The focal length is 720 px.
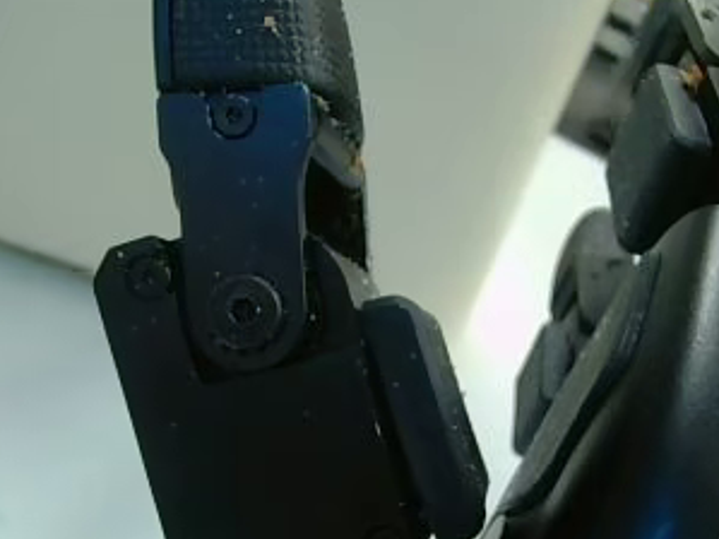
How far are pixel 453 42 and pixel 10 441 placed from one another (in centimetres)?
16.9

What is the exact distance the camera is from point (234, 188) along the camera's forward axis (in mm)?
79

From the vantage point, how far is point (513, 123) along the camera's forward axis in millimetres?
226

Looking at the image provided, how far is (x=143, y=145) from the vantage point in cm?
25.1

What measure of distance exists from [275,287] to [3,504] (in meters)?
0.157

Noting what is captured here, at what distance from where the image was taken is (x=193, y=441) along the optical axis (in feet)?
0.249

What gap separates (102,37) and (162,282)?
181 mm

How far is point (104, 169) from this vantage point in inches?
10.12

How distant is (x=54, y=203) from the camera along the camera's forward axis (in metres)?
0.265

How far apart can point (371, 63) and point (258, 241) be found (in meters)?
0.158

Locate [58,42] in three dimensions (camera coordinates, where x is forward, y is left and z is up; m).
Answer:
(0.241, 0.087, 0.066)

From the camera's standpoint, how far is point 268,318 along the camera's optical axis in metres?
0.077

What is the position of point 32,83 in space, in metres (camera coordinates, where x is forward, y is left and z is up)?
(0.248, 0.098, 0.055)

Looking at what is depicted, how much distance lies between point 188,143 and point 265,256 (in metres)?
0.014

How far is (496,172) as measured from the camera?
0.234 m

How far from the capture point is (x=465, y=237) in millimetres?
248

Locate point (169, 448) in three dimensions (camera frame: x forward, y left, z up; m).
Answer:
(0.076, 0.019, -0.019)

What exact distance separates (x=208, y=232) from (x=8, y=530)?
0.494ft
